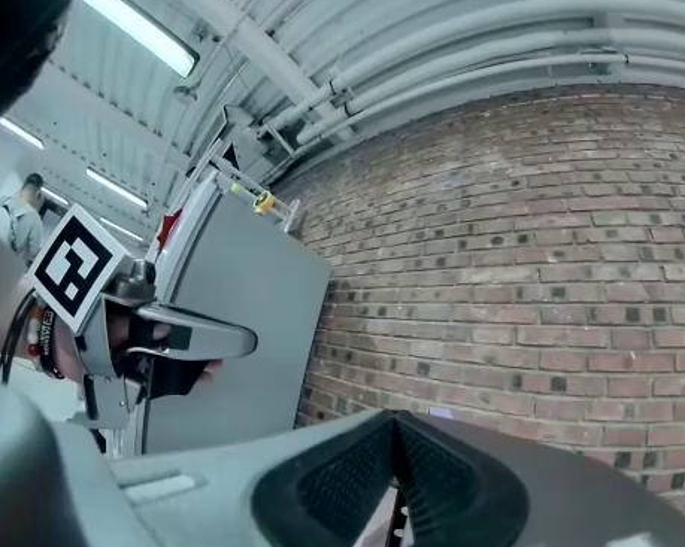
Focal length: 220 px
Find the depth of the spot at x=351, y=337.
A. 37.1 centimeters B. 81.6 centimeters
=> B. 81.6 centimeters
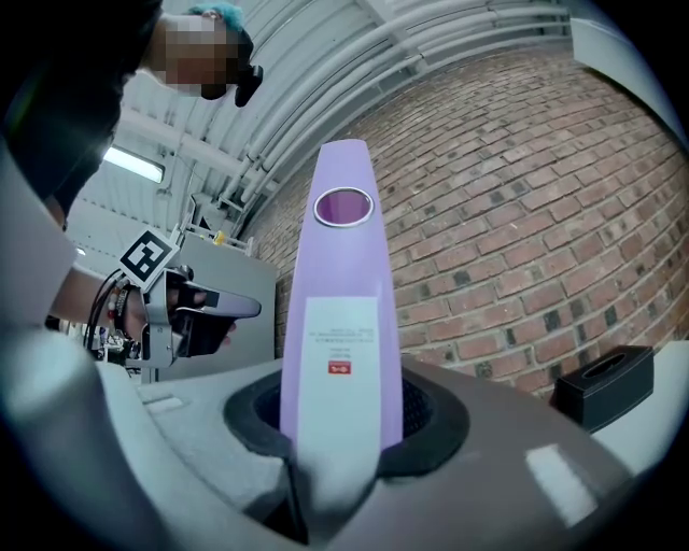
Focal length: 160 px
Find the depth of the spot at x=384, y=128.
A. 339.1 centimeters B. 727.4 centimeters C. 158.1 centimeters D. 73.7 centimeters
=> D. 73.7 centimeters
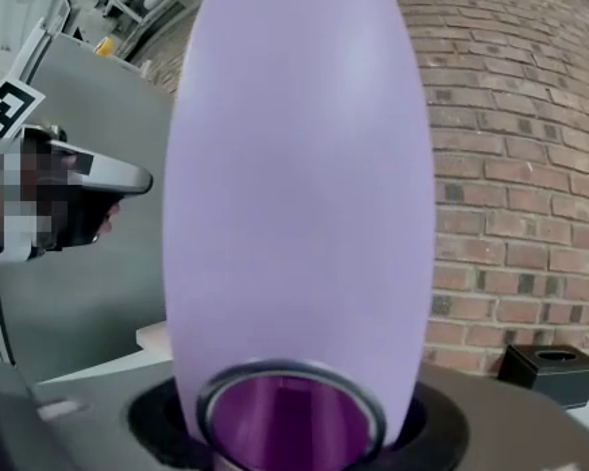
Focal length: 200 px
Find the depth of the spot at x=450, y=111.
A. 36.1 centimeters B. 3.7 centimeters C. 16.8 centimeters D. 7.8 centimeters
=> A. 36.1 centimeters
